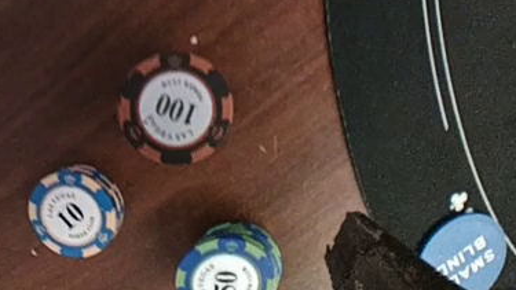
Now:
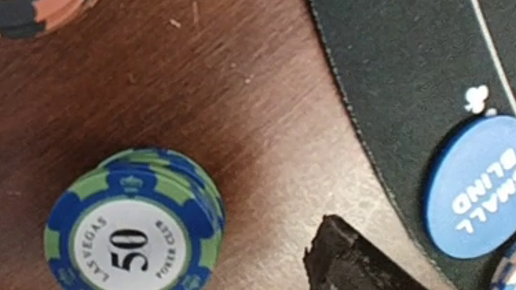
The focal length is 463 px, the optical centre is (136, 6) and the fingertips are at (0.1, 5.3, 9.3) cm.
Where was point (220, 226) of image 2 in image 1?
[280, 272]
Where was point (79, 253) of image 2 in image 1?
[196, 284]
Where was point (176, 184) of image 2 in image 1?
[257, 247]
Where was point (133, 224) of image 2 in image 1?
[230, 268]
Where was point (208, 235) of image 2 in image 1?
[272, 277]
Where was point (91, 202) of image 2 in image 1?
[207, 255]
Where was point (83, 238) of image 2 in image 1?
[199, 275]
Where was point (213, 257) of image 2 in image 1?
out of view
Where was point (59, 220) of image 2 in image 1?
[187, 265]
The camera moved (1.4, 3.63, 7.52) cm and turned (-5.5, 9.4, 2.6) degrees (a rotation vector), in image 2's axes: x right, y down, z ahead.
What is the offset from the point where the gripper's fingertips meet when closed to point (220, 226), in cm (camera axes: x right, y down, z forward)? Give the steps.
In image 1: (280, 272)
Lens distortion: too large to triangulate
Depth ≈ 10.4 cm
Right of the camera ≈ 2.1 cm
Down from the camera ≈ 5.4 cm
From the fingertips = (right, down, depth) − fingertips = (2.1, 5.4, 10.4) − (0.1, 5.3, 9.3) = (2.0, 0.1, 1.1) cm
Between the fingers? maybe
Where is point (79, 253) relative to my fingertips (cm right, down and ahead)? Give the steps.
In image 1: (196, 284)
Lens distortion: too large to triangulate
Depth ≈ 9.6 cm
Right of the camera ≈ -1.3 cm
Down from the camera ≈ 5.7 cm
From the fingertips = (right, down, depth) − fingertips = (-1.3, 5.7, 9.6) − (0.1, 5.3, 9.3) = (-1.4, 0.4, 0.3) cm
Between the fingers? yes
